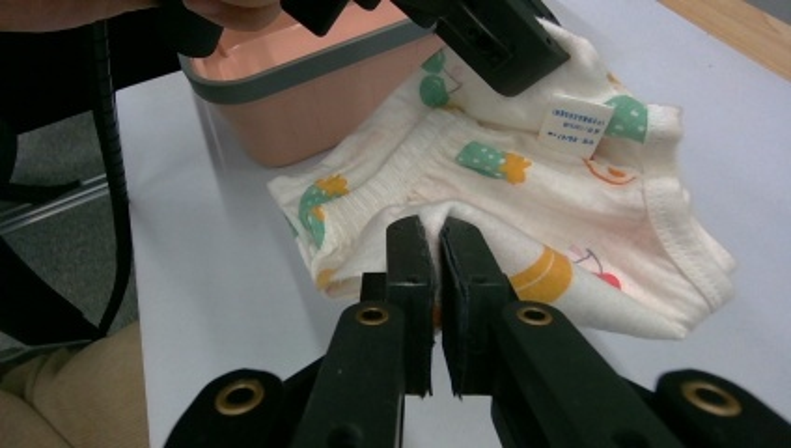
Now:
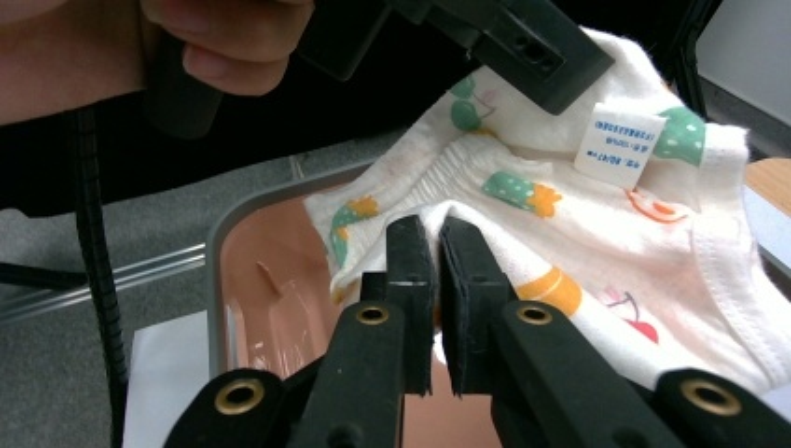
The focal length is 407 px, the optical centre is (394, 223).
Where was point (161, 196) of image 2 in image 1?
hidden
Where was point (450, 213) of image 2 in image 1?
moved
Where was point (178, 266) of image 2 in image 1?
hidden
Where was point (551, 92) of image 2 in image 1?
moved
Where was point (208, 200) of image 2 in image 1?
hidden
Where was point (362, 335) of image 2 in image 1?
on the gripper
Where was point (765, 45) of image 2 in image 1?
out of view
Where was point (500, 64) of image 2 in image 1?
moved
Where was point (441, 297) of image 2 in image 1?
on the gripper
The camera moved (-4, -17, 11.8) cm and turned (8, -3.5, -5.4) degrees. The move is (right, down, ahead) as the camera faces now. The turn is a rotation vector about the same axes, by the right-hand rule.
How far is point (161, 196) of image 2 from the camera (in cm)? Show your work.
In image 1: hidden, so can't triangulate
Estimated depth ≈ 136.5 cm
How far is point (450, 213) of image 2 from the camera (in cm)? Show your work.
In image 1: it moved, so can't triangulate
Estimated depth ≈ 10.9 cm
